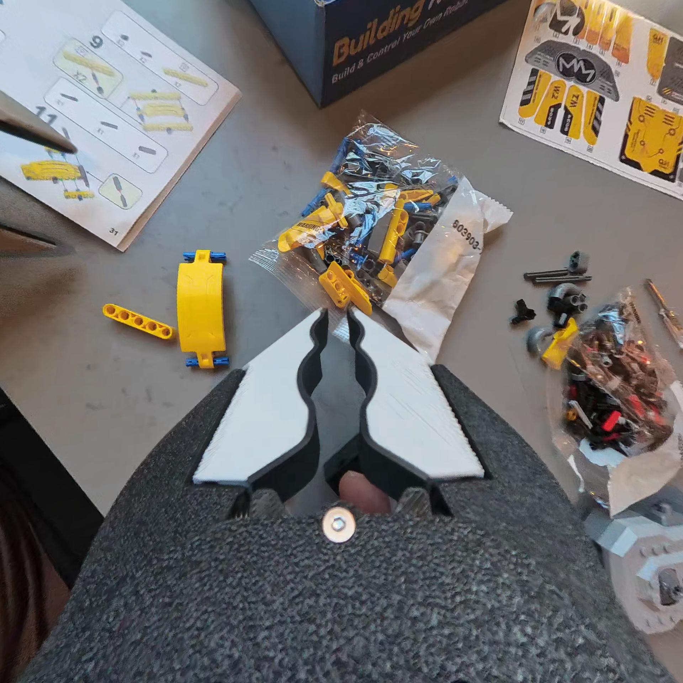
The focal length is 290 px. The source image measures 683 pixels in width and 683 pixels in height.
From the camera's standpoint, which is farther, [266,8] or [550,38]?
[550,38]

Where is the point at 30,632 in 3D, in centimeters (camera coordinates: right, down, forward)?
(-24.1, 22.6, 22.3)

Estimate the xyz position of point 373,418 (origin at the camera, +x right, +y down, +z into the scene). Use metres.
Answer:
(0.009, 0.021, 0.078)

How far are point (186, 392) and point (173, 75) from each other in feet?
0.645

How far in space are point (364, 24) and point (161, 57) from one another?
126 mm

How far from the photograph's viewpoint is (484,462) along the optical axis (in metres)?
0.067

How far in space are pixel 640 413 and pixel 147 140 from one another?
0.369 m

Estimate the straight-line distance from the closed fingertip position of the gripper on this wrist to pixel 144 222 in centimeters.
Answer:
13.5

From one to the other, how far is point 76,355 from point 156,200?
10.4cm

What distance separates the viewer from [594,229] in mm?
213

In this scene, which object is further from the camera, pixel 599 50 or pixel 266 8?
pixel 599 50

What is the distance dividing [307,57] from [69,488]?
36.5cm

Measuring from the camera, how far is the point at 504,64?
0.208m

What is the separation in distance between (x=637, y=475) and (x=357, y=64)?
12.14 inches

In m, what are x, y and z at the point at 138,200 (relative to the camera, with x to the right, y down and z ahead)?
(-0.122, -0.085, 0.172)

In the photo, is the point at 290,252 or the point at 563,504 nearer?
the point at 563,504

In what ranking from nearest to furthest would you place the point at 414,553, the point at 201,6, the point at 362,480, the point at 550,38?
the point at 414,553 < the point at 362,480 < the point at 201,6 < the point at 550,38

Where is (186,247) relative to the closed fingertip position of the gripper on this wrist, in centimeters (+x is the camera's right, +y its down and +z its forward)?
(-9.5, -4.4, 2.5)

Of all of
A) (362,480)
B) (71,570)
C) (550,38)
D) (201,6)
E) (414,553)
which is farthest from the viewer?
(71,570)

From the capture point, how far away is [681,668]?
20.9cm

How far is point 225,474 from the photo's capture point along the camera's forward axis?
0.064 m

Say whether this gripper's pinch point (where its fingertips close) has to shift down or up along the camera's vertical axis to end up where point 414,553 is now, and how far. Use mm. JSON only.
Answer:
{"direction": "down", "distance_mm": 50}

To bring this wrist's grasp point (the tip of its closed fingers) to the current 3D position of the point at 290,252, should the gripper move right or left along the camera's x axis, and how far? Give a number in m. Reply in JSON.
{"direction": "left", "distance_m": 0.031}

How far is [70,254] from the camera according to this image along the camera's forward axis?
16.9 centimetres

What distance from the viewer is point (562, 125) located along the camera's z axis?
8.36 inches

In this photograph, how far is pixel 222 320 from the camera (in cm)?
16.5

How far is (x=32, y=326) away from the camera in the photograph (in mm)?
165
